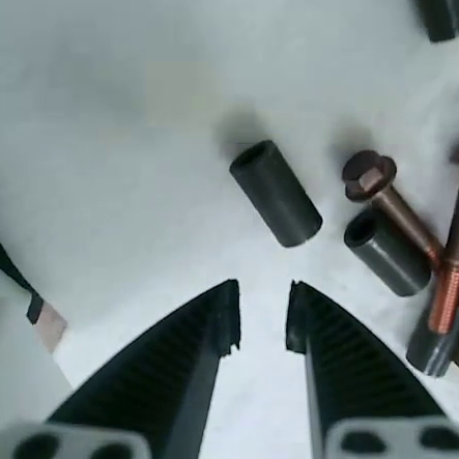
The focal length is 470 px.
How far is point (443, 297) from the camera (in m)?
0.210
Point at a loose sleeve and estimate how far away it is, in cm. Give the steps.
Pixel: (277, 193)
Endpoints: (246, 149), (309, 239)
Span in pixels = sqrt((309 - 246)^2 + (239 - 149)^2) = 110 px
Physical span ≈ 4.0 cm
Distance from the camera = focal length * physical span / span in pixels = 470 * 4.0 / 110 = 17.1 cm
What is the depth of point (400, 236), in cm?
19.2
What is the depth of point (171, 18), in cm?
15.2
